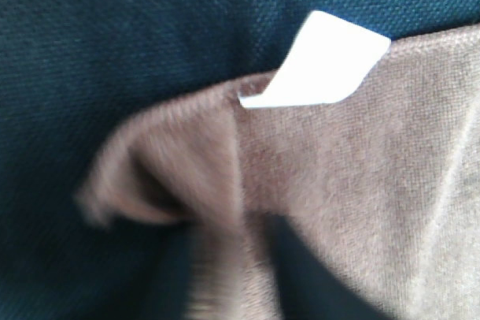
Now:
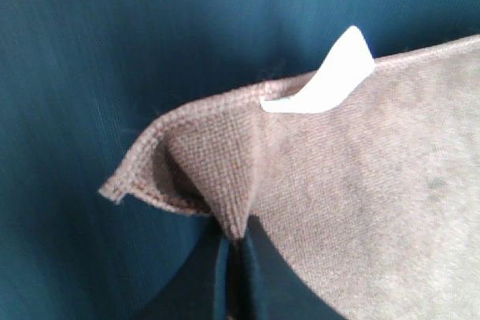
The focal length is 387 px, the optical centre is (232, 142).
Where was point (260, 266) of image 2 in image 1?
on the gripper
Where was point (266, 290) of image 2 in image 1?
on the gripper
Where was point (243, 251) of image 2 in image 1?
on the gripper
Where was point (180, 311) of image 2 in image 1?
on the gripper
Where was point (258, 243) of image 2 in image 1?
on the gripper
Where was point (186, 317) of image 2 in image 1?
on the gripper
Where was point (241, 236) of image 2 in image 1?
on the gripper
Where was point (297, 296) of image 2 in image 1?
on the gripper
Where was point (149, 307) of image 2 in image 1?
on the gripper
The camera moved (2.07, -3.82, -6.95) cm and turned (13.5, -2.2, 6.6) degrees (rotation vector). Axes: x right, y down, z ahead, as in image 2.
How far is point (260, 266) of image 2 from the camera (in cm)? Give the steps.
Match in image 1: it moves with the camera, so can't triangulate
Depth ≈ 8.7 cm
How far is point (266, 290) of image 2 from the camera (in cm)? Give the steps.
Match in image 1: it moves with the camera, so can't triangulate
Depth ≈ 7.7 cm
